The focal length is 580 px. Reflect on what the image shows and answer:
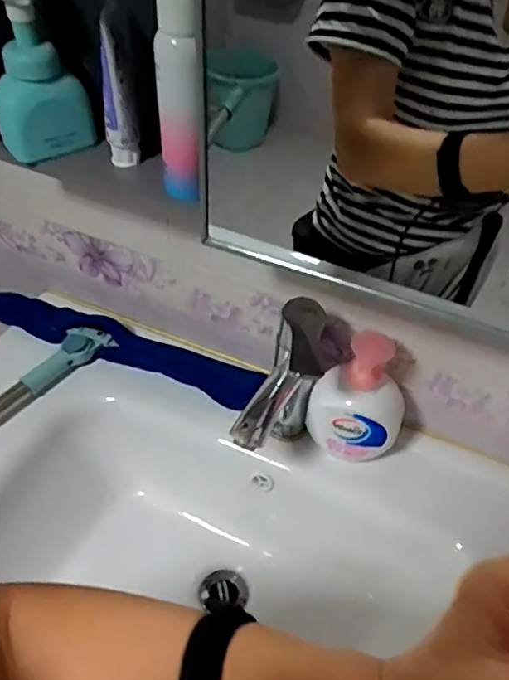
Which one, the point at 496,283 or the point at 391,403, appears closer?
the point at 391,403

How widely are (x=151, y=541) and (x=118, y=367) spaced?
0.221 meters

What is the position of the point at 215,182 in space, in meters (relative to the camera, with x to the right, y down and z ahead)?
(-0.143, -0.581, 2.190)

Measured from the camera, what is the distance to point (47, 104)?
0.527 meters

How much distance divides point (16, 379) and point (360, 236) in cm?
53.3

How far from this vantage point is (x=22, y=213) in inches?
28.37

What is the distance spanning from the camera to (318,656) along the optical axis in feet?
0.823

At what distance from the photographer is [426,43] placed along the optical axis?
0.742 meters

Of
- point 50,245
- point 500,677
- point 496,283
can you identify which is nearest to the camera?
point 500,677

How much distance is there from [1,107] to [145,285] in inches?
10.03

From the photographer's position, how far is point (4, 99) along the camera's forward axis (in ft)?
1.744

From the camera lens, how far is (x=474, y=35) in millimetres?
743

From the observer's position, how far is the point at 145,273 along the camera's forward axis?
71.3 centimetres

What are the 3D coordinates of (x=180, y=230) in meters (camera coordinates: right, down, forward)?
(-0.083, -0.122, 0.655)

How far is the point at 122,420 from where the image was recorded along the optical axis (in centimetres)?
72.2

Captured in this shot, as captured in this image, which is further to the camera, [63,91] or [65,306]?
[65,306]

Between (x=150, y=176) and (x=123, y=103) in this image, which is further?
(x=150, y=176)

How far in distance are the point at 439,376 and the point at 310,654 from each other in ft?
1.418

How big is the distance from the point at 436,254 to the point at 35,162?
61.7 centimetres

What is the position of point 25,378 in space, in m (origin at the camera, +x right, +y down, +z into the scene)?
(-0.269, 0.046, 0.681)

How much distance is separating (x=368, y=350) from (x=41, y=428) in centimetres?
39.7

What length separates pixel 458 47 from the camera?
0.748m

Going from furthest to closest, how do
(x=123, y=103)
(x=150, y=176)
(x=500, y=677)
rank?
(x=150, y=176) > (x=123, y=103) > (x=500, y=677)
